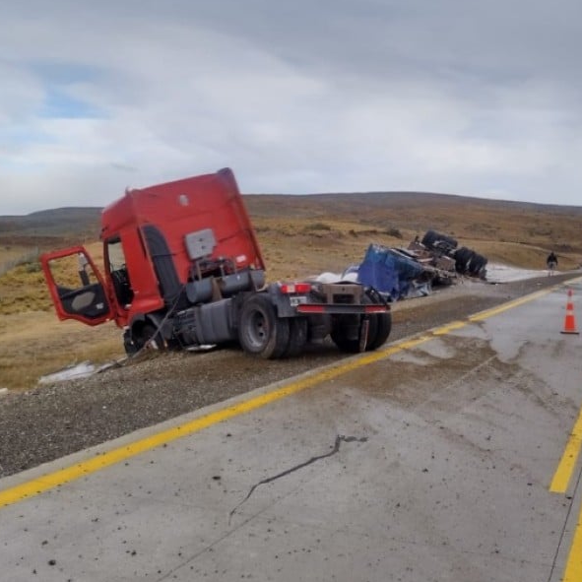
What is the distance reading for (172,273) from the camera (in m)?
12.6

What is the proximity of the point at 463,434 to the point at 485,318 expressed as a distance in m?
10.5

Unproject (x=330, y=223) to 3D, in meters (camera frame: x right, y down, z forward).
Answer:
(3.68, -6.34, 71.89)

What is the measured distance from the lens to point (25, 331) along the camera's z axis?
2300cm

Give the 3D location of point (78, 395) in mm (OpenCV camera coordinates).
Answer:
(-2359, 1159, 8607)

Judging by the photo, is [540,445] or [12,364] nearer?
[540,445]

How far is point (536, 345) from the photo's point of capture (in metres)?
12.8

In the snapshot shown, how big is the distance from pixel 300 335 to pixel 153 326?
3362mm

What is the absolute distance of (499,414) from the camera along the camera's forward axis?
766 cm

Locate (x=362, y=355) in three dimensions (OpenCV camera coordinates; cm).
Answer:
(103, 92, 1099)

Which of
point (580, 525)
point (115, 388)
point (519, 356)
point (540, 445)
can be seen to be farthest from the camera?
point (519, 356)

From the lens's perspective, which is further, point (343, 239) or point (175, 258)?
point (343, 239)

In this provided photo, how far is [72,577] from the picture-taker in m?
3.96

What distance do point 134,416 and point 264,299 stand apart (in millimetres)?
3653

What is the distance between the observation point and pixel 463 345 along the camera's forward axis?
12411mm

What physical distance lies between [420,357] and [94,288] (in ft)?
19.8

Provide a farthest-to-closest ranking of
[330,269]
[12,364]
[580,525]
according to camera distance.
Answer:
[330,269], [12,364], [580,525]

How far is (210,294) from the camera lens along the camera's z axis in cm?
1255

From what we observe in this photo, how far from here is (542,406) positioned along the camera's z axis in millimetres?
8126

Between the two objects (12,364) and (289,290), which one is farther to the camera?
(12,364)

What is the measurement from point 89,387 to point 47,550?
203 inches

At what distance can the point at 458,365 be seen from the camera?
10.4m

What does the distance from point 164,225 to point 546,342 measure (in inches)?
267
